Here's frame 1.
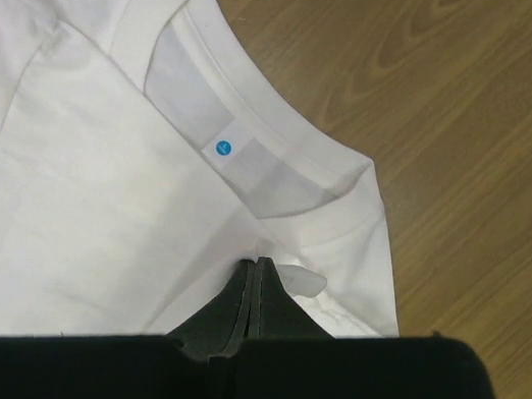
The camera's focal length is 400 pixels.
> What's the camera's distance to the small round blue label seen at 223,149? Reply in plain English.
In this image, the depth of the small round blue label seen at 223,149 is roughly 23.9 cm.
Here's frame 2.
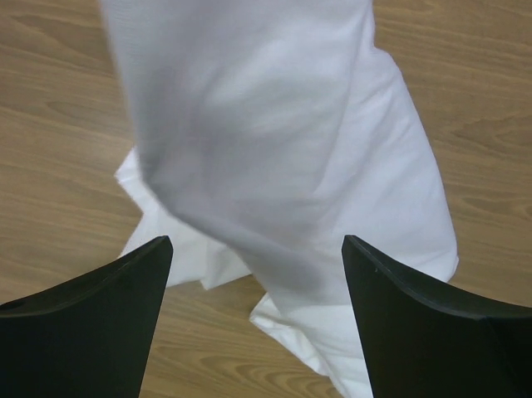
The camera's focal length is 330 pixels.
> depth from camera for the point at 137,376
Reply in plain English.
The image puts the point at 137,376 at a depth of 11.2 cm.
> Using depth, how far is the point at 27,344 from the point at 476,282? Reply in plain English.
The distance separating the point at 27,344 and the point at 476,282 is roughly 34.8 cm.
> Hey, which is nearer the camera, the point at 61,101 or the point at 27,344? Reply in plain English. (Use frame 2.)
Comparing the point at 61,101 with the point at 27,344, the nearer to the camera is the point at 27,344.
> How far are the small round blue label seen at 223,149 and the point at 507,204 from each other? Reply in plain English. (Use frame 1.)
The point at 507,204 lies at a distance from the small round blue label seen at 223,149 of about 18.9 cm.
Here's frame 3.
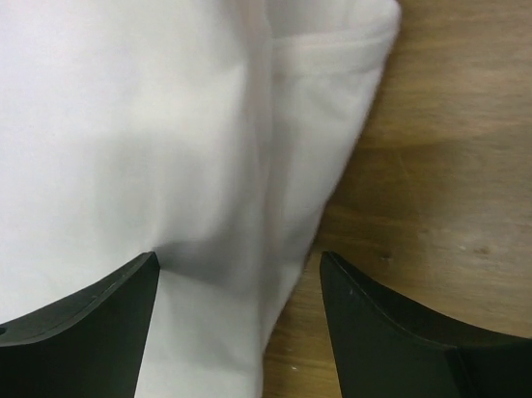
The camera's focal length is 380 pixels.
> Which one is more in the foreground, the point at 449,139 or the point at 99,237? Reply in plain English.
Of the point at 449,139 and the point at 99,237, the lower depth value goes to the point at 449,139.
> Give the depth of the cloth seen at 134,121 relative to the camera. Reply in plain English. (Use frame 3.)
The cloth seen at 134,121 appears at a camera distance of 13.0 cm.
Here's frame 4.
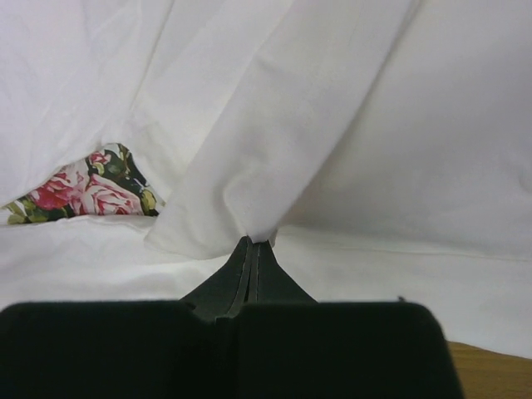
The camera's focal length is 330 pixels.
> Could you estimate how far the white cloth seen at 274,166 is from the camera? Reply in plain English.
The white cloth seen at 274,166 lies at roughly 15.6 cm from the camera.
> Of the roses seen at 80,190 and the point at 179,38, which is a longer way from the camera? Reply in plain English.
Of the roses seen at 80,190 and the point at 179,38, the one with the larger depth is the roses seen at 80,190.
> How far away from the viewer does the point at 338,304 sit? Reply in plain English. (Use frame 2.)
The camera is separated from the point at 338,304 by 21.6 cm.
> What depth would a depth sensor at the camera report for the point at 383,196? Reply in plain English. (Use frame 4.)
The camera depth at the point at 383,196 is 15.1 cm.
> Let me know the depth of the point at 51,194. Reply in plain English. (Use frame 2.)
In camera coordinates, the point at 51,194 has a depth of 31.8 cm.
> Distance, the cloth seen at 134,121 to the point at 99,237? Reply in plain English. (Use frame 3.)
The cloth seen at 134,121 and the point at 99,237 are 5.2 cm apart.
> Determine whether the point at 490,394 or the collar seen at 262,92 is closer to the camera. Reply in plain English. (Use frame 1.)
Of the point at 490,394 and the collar seen at 262,92, the one in front from the camera's view is the point at 490,394.
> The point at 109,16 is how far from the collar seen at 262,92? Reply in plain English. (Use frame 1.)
The segment joining the collar seen at 262,92 and the point at 109,16 has a length of 9.2 cm.
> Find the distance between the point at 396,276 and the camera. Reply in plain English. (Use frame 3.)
The point at 396,276 is at a depth of 14.6 cm.
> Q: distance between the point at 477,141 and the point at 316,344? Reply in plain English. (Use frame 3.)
The point at 477,141 and the point at 316,344 sit about 10.4 cm from each other.
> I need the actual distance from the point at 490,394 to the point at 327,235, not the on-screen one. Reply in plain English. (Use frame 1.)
The distance of the point at 490,394 from the point at 327,235 is about 21.6 cm.
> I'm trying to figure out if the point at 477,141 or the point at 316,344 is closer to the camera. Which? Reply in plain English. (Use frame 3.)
From the camera's viewpoint, the closer of the point at 477,141 and the point at 316,344 is the point at 477,141.
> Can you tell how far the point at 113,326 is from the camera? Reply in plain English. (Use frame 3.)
The point at 113,326 is at a depth of 9.8 cm.
